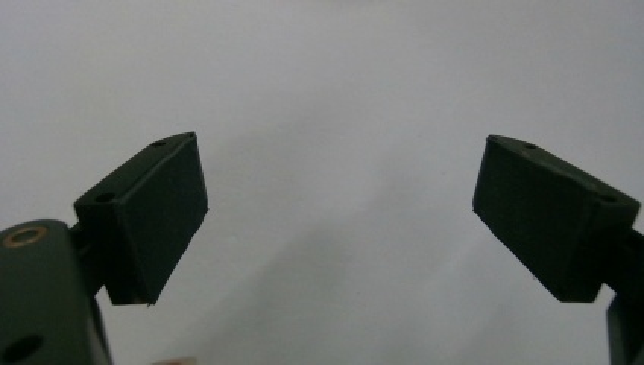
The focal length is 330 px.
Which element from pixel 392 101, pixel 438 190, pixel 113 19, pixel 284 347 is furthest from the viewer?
pixel 113 19

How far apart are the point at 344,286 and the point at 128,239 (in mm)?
89

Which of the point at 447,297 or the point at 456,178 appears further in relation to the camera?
the point at 456,178

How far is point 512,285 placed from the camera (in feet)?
0.44

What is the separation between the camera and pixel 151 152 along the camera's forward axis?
82mm

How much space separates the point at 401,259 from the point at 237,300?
0.07 metres

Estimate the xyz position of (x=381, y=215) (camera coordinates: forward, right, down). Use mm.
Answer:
(148, 28, 15)

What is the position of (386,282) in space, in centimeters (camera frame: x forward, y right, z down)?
(13.4, 2.7, 4.1)

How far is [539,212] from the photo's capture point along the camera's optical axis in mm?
75

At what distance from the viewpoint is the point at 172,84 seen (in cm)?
18.8

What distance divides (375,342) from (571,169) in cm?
8.8

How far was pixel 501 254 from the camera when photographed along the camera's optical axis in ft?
0.46

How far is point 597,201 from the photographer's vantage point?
6.3 cm

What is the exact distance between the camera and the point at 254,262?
0.14 meters

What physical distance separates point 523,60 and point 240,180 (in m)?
0.18

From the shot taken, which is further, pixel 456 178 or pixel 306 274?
pixel 456 178

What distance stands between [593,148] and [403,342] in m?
0.14

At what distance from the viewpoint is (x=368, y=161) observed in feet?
0.53

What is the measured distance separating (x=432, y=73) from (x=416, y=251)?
106mm

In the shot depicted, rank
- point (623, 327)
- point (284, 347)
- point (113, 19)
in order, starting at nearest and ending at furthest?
point (623, 327) < point (284, 347) < point (113, 19)

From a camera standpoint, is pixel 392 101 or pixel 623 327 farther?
pixel 392 101

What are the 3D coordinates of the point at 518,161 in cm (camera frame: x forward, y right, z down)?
(8.0, 4.9, -0.5)

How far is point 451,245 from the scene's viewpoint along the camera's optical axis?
0.14 meters
